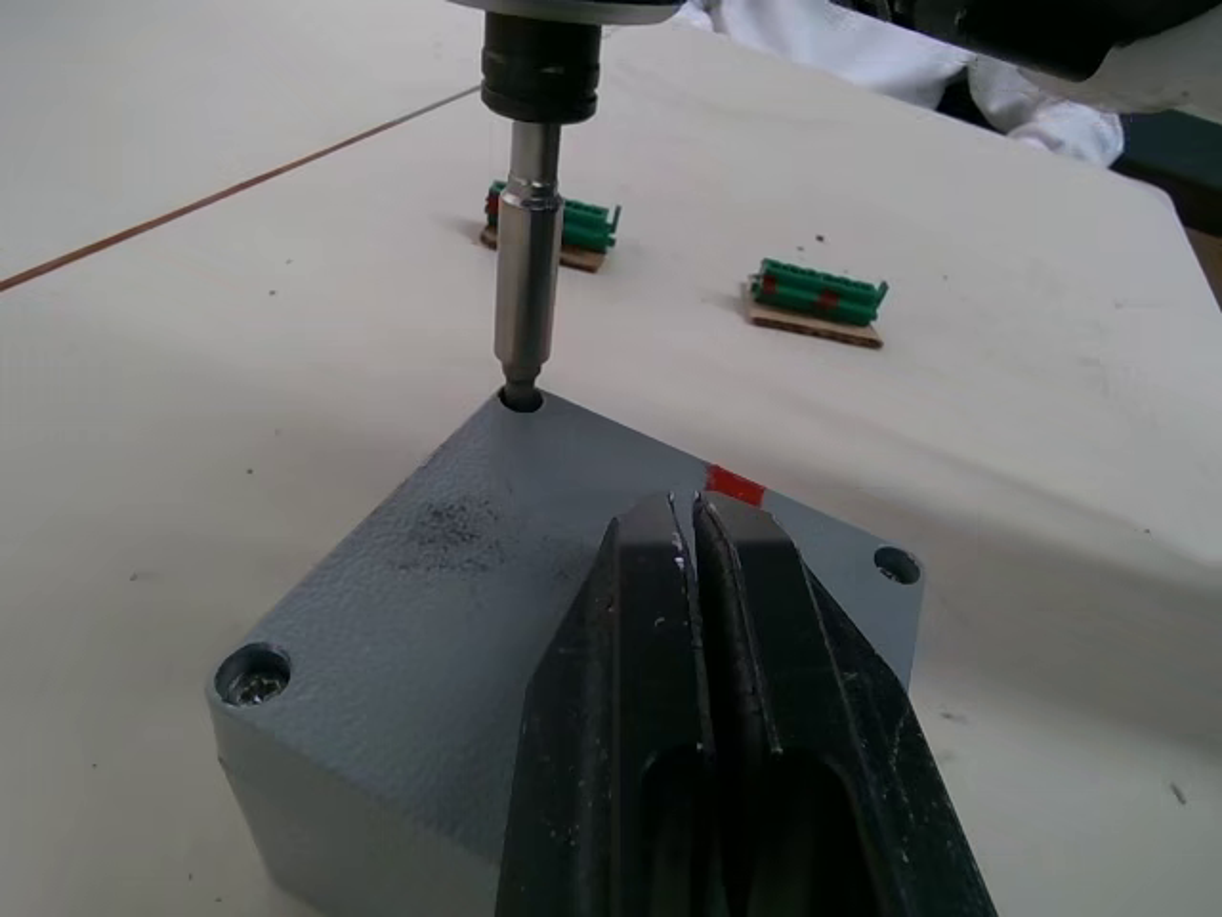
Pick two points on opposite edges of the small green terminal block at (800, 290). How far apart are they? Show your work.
Actual span ~ 5.0 cm
Opposite edges: (750, 280), (879, 307)
Span in the image = sqrt((879 - 750)**2 + (307 - 280)**2) = 132 px
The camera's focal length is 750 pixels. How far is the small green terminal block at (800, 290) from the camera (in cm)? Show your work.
Distance = focal length * actual span / span in the image = 750 * 5.0 / 132 = 28.4 cm
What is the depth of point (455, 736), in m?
0.09
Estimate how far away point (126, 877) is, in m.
0.11
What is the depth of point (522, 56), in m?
0.09
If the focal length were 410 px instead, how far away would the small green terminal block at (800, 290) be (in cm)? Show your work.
Distance = focal length * actual span / span in the image = 410 * 5.0 / 132 = 15.5 cm
